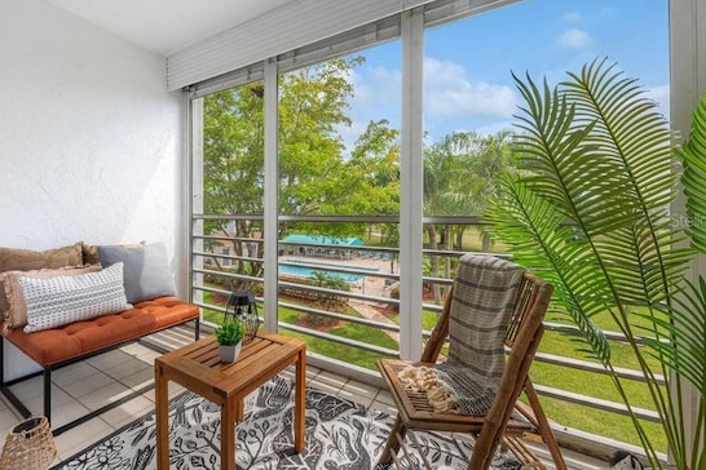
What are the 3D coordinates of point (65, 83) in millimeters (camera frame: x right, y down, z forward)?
(-2182, -1153, 2327)

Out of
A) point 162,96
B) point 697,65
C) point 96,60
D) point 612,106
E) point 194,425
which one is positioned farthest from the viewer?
point 162,96

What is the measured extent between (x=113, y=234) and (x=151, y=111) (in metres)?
1.18

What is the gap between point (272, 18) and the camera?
237cm

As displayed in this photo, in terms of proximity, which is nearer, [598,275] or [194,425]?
[598,275]

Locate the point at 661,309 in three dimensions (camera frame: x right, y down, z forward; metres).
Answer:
(0.96, 0.23, 1.09)

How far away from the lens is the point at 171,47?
2.85 metres

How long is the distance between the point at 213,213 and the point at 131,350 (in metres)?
1.37

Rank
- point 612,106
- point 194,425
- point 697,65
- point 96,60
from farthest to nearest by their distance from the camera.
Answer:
point 96,60 → point 194,425 → point 697,65 → point 612,106

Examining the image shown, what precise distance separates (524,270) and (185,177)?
10.2 feet

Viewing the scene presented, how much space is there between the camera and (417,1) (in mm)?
1844

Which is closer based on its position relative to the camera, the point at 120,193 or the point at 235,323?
the point at 235,323

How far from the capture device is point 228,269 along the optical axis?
3.27m

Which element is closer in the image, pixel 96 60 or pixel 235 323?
pixel 235 323

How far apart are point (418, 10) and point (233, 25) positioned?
153 centimetres

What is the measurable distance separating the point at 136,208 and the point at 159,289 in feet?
2.86

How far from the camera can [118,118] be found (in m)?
2.67

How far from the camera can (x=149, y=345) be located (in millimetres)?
2769

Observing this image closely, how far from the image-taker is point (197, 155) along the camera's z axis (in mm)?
3253

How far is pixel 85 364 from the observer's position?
7.90ft

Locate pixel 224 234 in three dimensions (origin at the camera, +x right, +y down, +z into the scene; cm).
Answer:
(-129, -1, 322)

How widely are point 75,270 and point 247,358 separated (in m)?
1.56

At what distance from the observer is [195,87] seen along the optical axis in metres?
3.12
